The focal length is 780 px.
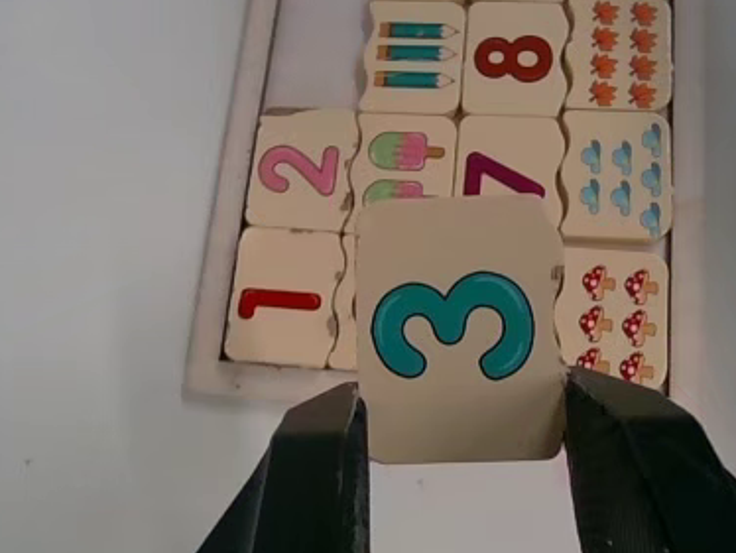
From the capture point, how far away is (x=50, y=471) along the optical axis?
19.8 cm

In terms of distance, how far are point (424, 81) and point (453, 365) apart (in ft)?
0.437

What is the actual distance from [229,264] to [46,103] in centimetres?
7.8

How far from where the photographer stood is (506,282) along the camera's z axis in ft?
0.328

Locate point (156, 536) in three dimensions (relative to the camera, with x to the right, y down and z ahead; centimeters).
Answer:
(-5.2, 6.4, 19.0)

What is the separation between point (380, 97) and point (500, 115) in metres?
0.033

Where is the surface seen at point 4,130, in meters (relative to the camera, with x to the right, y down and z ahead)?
(-0.106, -0.042, 0.230)

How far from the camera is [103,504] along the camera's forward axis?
0.635 feet

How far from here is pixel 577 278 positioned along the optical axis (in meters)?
0.194

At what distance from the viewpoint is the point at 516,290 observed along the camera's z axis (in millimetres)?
100

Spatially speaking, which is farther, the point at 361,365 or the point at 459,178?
the point at 459,178

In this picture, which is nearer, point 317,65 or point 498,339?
point 498,339

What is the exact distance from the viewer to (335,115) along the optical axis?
21.5 centimetres

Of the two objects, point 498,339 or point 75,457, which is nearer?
point 498,339

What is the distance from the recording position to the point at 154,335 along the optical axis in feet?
0.673

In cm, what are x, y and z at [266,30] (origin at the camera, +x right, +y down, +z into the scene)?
(-2.9, -7.1, 22.8)

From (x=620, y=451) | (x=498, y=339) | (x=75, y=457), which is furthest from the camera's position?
(x=75, y=457)

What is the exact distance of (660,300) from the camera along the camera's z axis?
0.190 m

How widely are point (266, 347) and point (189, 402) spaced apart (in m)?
0.024

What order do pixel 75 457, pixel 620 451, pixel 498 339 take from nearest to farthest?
pixel 620 451 → pixel 498 339 → pixel 75 457

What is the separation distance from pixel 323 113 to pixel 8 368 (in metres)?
0.109

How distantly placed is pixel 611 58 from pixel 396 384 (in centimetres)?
14.7

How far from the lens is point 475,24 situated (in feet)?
0.718
